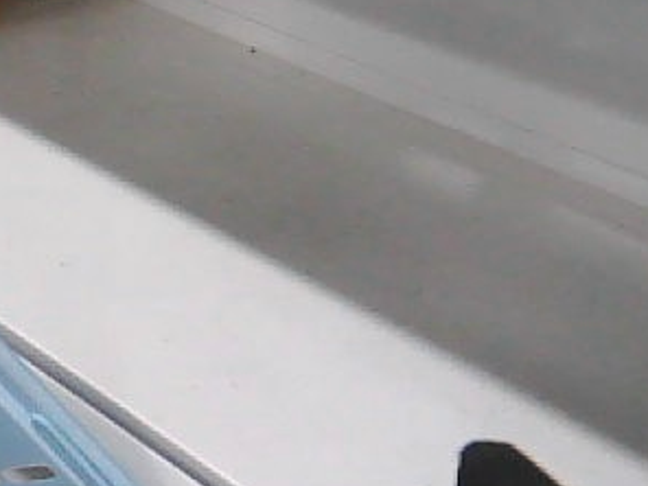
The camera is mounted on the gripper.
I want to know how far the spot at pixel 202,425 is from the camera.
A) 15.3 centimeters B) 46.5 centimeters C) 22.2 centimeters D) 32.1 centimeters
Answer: B
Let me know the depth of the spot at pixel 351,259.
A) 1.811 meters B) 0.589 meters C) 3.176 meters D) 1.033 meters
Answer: B
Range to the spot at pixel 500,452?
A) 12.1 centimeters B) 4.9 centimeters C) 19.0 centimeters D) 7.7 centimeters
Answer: A
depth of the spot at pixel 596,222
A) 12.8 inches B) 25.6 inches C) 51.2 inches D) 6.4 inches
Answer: B
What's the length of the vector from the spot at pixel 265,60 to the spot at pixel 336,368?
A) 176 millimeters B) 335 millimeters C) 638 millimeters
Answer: B
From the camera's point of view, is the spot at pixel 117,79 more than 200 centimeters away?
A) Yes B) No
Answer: B
